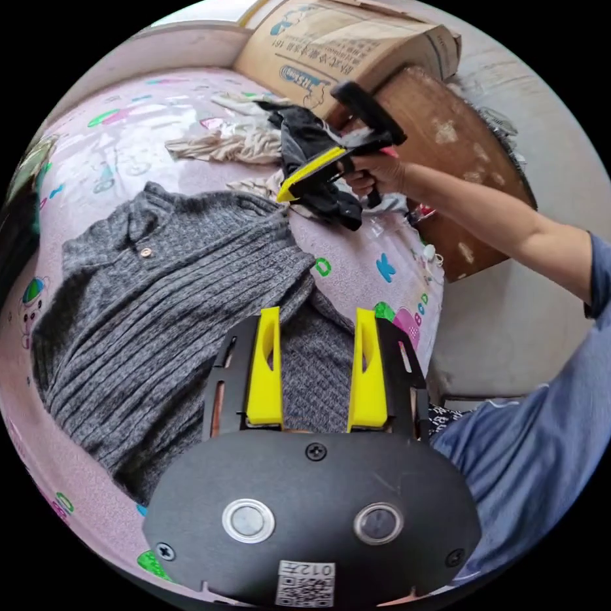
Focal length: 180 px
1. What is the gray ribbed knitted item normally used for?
Wearing to keep warm
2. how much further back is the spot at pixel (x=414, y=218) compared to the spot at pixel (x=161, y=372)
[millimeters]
630
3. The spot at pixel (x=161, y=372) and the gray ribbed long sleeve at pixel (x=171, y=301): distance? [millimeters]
99
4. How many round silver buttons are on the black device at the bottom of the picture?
There are two round silver buttons.
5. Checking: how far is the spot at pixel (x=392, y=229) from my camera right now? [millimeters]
679
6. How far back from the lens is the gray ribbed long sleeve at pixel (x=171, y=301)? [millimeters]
223
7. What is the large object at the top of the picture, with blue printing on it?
A cardboard box
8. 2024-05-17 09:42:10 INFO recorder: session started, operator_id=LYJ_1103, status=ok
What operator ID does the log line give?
The operator ID is LYJ_1103.
